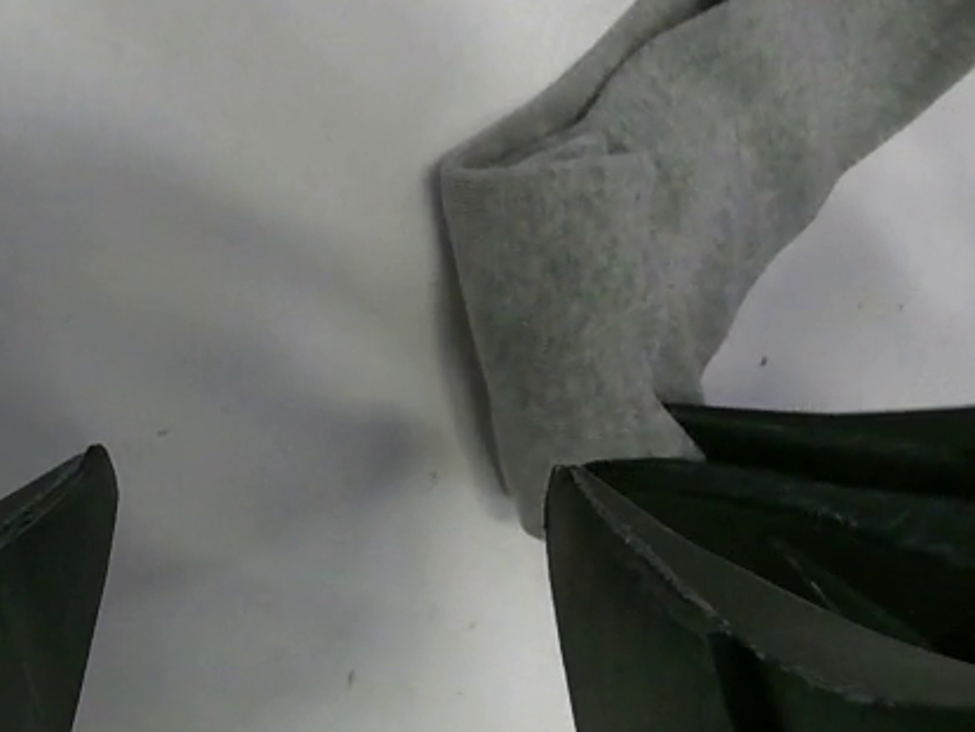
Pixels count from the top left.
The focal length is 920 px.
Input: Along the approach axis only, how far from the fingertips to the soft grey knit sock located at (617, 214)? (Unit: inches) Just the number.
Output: 2.0
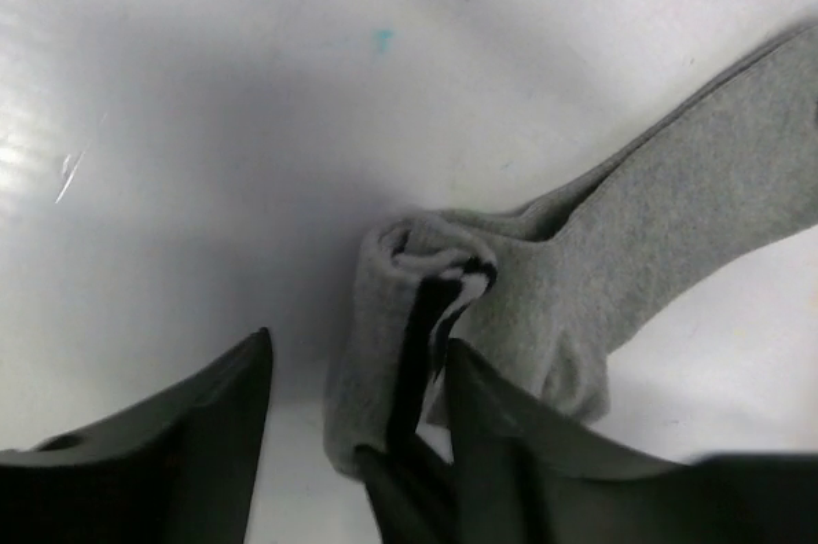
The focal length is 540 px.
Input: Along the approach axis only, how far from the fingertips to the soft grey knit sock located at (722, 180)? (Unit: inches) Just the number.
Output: 2.9
